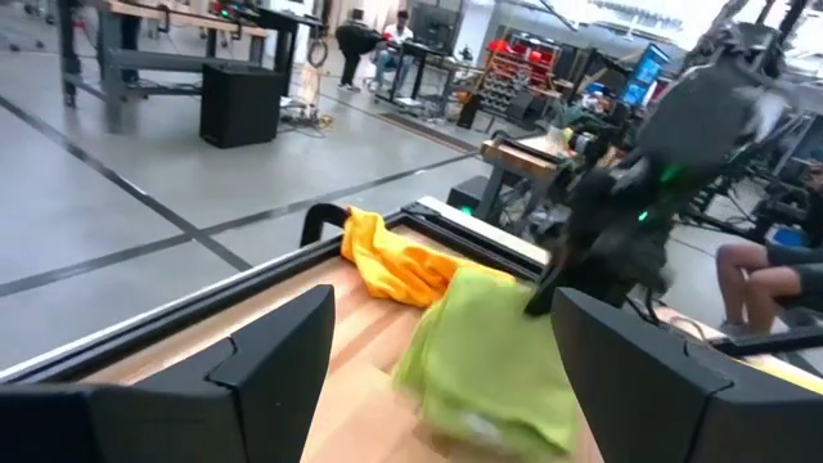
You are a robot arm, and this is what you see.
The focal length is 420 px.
Is it the orange towel near [406, 272] or the lime green towel near [509, 410] that's closer to the gripper fingers?
A. the orange towel
B. the lime green towel
Answer: B.
